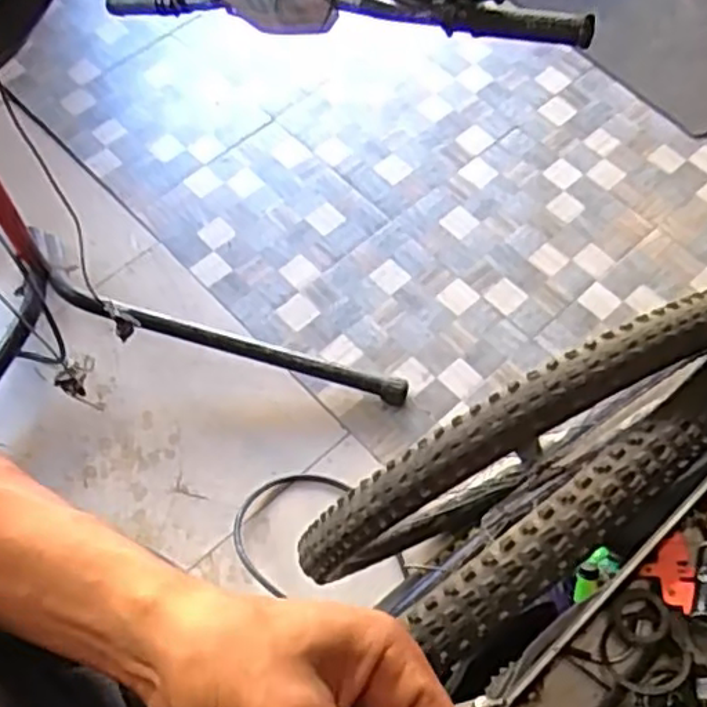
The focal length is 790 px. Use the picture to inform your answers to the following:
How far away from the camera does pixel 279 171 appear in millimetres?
1777

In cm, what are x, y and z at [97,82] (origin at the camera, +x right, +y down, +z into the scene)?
(-60.4, -63.6, 189.0)

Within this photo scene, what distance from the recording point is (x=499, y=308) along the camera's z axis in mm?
1614

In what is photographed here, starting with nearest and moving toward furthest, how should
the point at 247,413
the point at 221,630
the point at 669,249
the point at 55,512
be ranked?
the point at 221,630 < the point at 55,512 < the point at 247,413 < the point at 669,249

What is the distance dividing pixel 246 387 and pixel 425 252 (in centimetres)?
48.3

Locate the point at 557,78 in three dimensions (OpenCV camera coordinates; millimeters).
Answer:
(472, -637, 1862)

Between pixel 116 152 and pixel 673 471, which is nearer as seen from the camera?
pixel 673 471

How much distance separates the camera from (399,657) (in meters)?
0.283

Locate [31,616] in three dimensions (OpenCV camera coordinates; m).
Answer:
(-0.136, 0.111, 0.329)

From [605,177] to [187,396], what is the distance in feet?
3.298

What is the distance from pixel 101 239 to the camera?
1667mm

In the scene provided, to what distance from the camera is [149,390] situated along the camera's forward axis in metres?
1.511

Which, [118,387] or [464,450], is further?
[118,387]

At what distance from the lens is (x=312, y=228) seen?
170.7 centimetres

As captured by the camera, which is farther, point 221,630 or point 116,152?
point 116,152

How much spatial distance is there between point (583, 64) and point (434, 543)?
119.1 centimetres

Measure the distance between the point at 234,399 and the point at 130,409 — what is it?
0.656ft

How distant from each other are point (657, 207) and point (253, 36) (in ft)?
3.402

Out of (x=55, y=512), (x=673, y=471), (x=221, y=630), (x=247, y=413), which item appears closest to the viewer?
(x=221, y=630)

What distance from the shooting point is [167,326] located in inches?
58.99

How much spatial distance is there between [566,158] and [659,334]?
3.513 feet

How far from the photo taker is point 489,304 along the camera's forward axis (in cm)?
162.1

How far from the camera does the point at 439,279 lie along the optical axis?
64.40 inches
